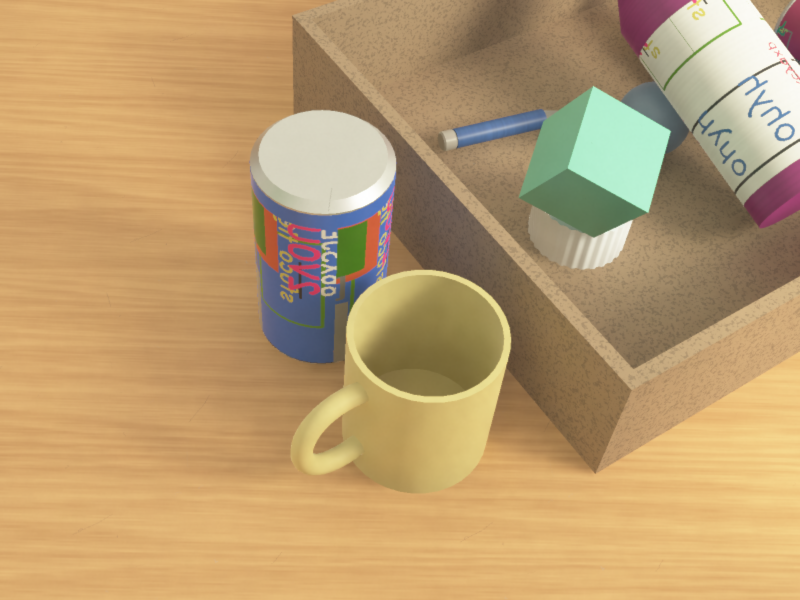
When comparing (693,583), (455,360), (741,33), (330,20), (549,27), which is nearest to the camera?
(693,583)

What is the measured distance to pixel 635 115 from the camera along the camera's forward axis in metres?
0.540

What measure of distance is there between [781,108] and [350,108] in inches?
9.17

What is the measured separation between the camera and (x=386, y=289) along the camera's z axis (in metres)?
0.486

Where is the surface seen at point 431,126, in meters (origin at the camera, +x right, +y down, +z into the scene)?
(0.020, -0.109, 0.664)

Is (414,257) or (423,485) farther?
(414,257)

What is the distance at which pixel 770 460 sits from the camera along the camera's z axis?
1.746ft

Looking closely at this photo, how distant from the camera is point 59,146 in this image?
0.635m

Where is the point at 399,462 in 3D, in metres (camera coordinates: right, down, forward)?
(0.000, 0.075, 0.486)

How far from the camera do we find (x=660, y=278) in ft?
1.964

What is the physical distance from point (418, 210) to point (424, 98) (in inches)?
5.39

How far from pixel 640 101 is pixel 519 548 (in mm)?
286

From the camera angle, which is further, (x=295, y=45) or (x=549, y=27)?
(x=549, y=27)

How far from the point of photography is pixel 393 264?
1.953 feet

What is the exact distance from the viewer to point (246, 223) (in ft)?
1.991

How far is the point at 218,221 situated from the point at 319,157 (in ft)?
0.501

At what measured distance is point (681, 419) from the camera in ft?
1.768
